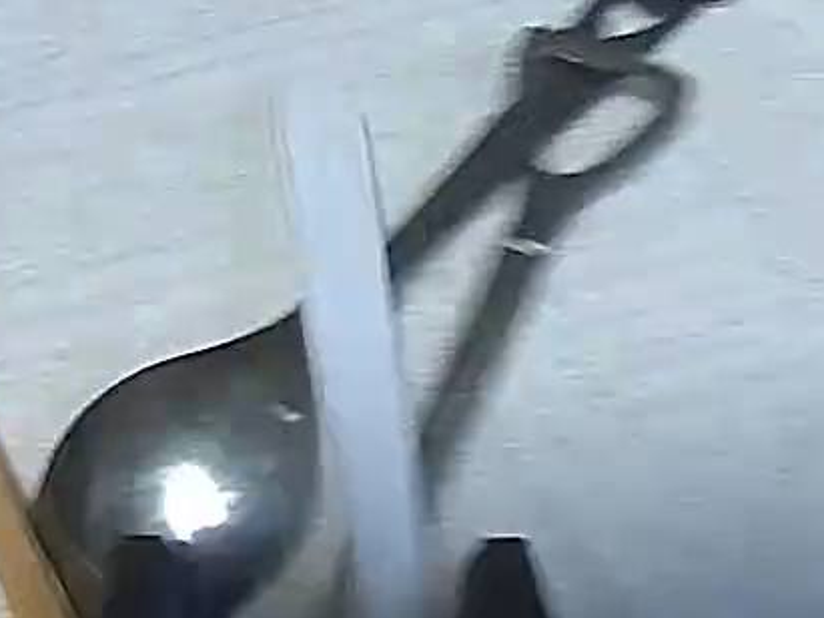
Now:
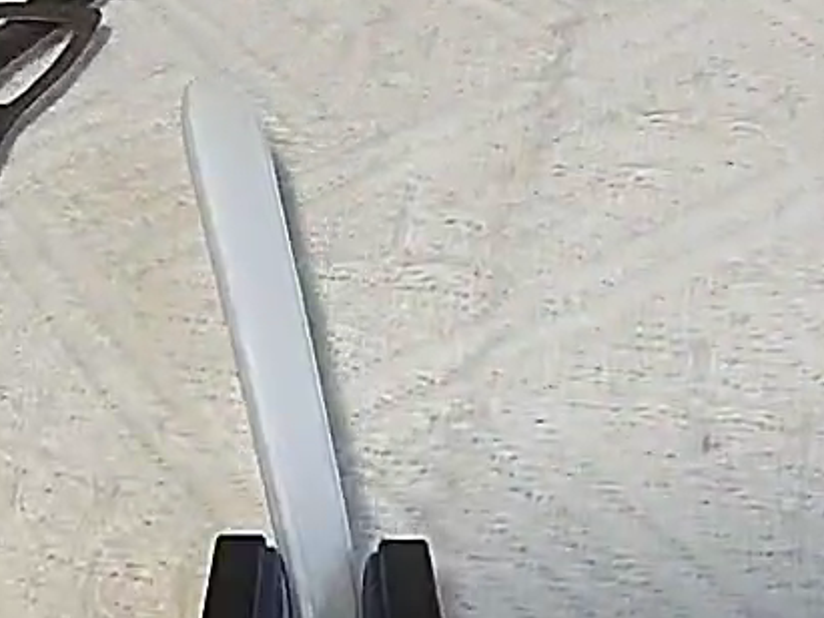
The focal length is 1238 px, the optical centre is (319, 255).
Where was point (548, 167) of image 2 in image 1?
out of view
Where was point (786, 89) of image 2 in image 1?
out of view
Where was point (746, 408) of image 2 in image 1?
out of view
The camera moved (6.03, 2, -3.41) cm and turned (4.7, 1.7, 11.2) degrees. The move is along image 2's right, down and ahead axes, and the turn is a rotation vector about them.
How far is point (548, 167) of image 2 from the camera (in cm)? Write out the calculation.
In image 1: out of view, so can't triangulate
Estimated depth ≈ 16.9 cm
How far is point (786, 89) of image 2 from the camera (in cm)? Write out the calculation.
In image 1: out of view, so can't triangulate
Estimated depth ≈ 17.0 cm
